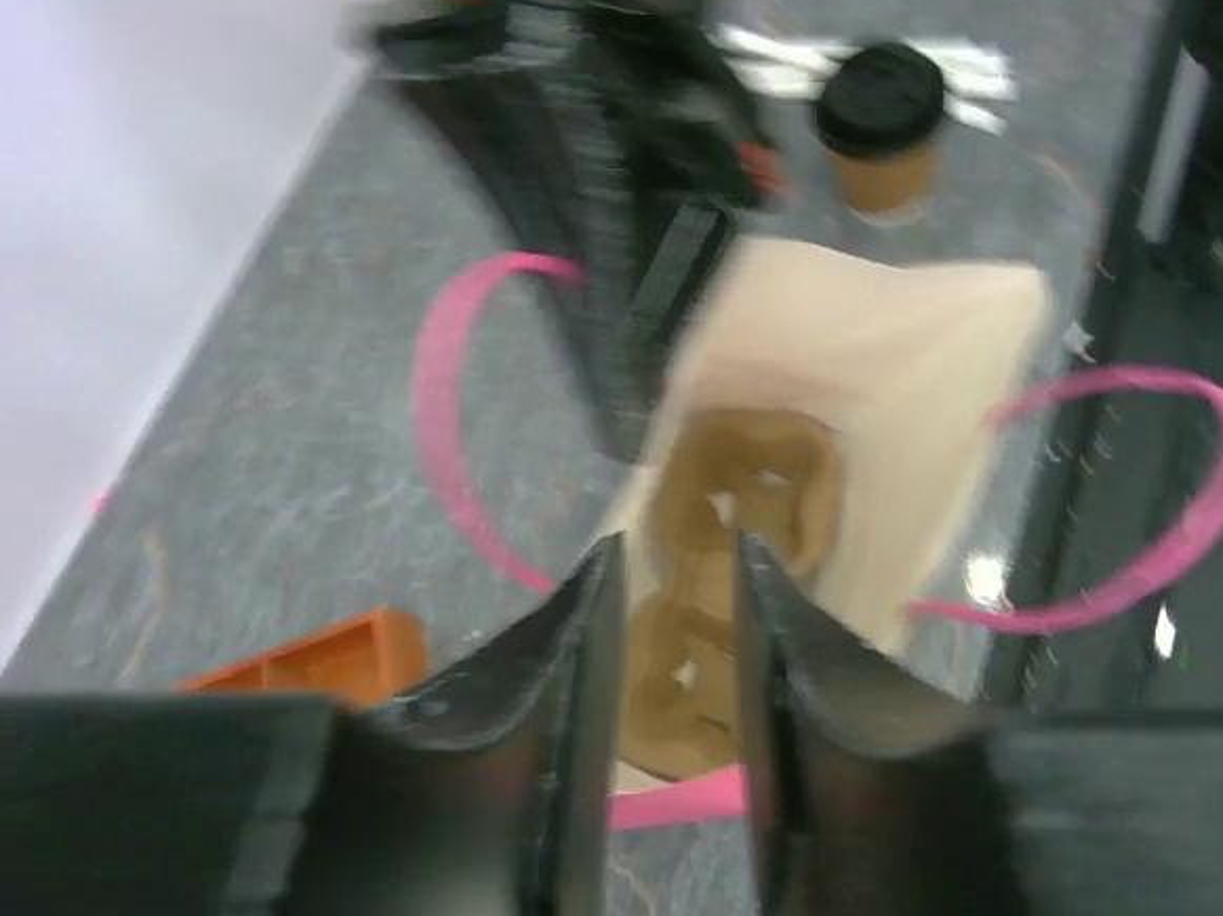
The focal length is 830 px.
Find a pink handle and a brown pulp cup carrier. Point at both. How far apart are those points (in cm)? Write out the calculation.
Pink handle: at (1194, 523), depth ≈ 47.5 cm
Brown pulp cup carrier: at (754, 470), depth ≈ 51.2 cm
Gap in the image plane ≈ 25.5 cm
Depth gap = 51.2 − 47.5 = 3.7 cm
Straight-line distance = √(gap in the image plane² + depth gap²) = √(25.5² + 3.7²) = 25.8 cm
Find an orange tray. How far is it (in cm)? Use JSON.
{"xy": [363, 660], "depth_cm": 57.6}
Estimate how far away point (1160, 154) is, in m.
0.565
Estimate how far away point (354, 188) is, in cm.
76.0
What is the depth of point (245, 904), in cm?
2.9
